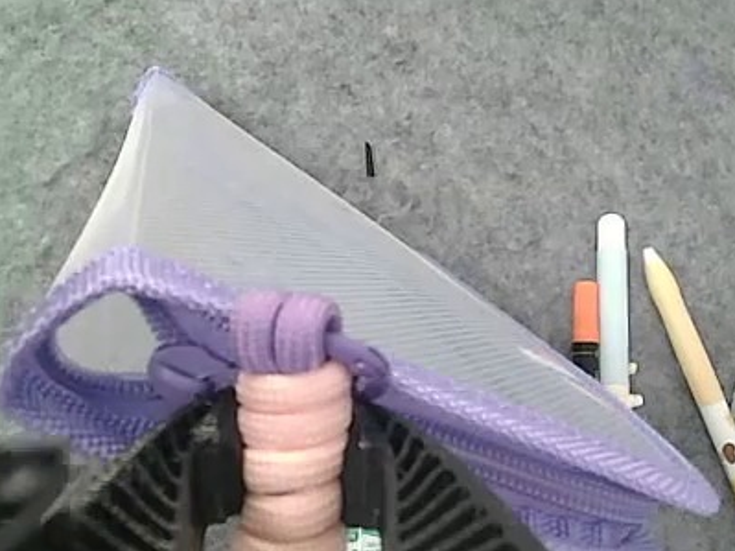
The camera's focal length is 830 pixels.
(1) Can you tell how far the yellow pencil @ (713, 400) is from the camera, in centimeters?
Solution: I'd say 33.5cm.
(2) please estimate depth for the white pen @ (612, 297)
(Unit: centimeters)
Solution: The camera is 33.7cm from the white pen @ (612, 297).
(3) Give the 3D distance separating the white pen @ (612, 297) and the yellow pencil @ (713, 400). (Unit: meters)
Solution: I'd say 0.057m.
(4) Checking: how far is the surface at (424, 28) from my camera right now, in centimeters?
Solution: I'd estimate 34.9cm.
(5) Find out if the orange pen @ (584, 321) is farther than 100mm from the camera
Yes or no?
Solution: Yes
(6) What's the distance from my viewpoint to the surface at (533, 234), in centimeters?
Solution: About 34.1cm.
